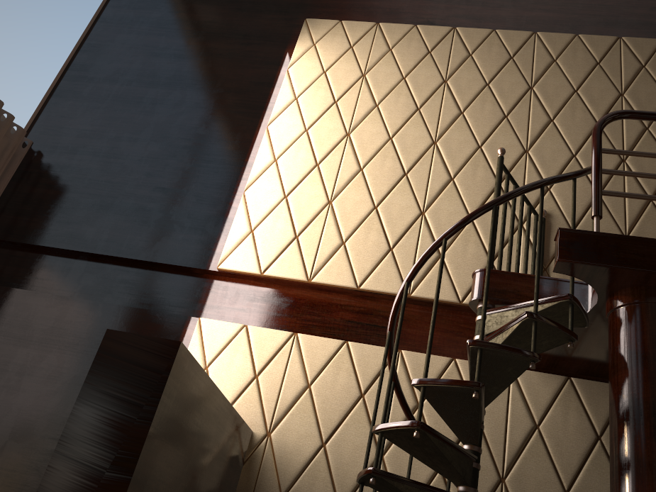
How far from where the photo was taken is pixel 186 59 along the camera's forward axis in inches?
198

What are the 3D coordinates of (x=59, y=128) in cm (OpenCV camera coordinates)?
(-203, -89, 477)

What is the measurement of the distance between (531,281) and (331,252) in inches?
52.5

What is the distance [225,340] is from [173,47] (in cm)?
269

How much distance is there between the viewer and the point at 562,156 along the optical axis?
407 centimetres

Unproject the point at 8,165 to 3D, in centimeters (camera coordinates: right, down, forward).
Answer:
(-231, -58, 456)

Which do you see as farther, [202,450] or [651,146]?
[651,146]

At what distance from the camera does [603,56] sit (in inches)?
177

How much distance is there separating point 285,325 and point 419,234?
995 mm

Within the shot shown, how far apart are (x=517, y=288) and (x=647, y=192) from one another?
1528mm

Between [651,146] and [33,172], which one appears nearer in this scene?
[651,146]

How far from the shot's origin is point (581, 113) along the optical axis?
13.9 feet

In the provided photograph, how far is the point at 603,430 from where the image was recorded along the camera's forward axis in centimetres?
317

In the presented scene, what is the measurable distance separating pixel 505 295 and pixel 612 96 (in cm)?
217

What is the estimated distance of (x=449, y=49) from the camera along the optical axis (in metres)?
4.71

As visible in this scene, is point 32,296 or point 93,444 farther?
point 32,296

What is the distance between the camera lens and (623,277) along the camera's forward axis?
2.51 metres

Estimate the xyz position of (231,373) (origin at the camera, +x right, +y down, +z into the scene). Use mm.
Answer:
(-541, 714, 3547)

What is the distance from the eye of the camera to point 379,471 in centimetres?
243

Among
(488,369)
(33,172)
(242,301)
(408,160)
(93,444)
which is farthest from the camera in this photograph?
(33,172)

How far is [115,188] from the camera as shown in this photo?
14.4 feet

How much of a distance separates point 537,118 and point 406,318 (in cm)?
171

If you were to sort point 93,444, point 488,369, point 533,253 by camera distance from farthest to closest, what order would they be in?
point 533,253
point 488,369
point 93,444
